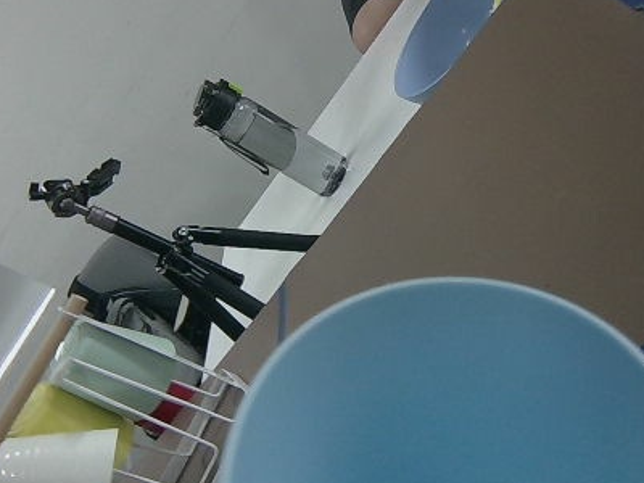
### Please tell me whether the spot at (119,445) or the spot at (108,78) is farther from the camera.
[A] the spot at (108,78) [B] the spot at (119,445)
[A] the spot at (108,78)

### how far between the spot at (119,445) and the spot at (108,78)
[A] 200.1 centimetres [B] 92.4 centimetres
[A] 200.1 centimetres

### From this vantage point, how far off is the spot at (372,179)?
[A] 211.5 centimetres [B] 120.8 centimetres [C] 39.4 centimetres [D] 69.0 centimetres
[D] 69.0 centimetres

